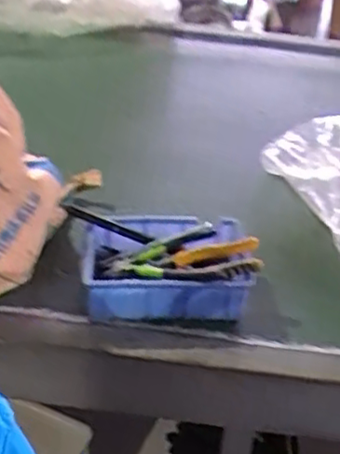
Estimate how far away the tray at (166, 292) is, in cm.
80.3
